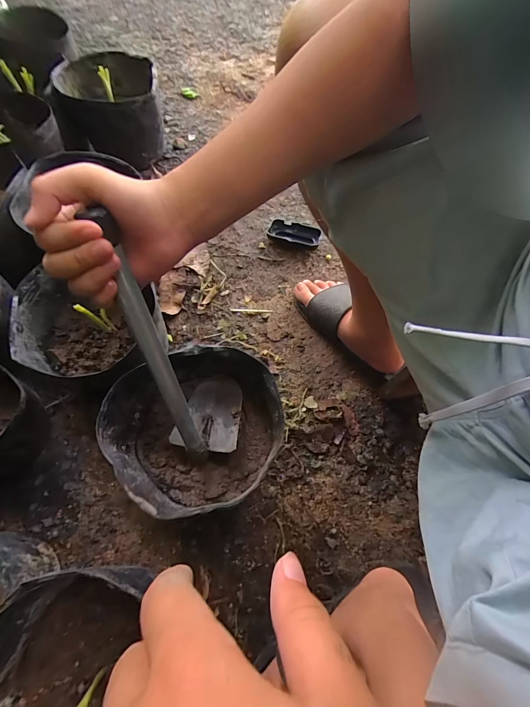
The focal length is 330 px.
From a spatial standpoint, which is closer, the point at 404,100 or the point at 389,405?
the point at 404,100

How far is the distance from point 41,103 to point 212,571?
2.809 feet

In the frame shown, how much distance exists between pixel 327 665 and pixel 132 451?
0.39 metres

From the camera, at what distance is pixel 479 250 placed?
10.54 inches

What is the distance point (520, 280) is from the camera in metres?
0.24

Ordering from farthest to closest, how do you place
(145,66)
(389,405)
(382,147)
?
(145,66) > (389,405) > (382,147)

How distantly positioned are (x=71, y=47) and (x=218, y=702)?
108.6cm

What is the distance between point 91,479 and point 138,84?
842 mm

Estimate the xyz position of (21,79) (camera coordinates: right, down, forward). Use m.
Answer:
(-0.483, -0.544, 0.651)

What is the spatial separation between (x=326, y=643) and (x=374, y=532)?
0.44m

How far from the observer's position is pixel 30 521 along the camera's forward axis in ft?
1.52

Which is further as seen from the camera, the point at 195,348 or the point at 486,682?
the point at 195,348

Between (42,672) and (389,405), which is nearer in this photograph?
(42,672)

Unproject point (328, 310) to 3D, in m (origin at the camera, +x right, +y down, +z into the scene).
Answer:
(0.108, -0.074, 0.560)

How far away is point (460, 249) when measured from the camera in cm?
27.3

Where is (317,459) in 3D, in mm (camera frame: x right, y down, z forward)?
(81, 165, 510)

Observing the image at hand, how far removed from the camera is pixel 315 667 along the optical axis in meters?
0.09

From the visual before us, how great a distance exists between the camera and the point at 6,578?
321 millimetres

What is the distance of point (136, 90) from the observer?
30.08 inches

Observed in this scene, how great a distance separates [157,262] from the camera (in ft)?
0.85

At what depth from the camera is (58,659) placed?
359 mm

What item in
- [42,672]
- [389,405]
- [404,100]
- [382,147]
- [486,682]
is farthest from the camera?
[389,405]

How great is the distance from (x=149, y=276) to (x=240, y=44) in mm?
1163
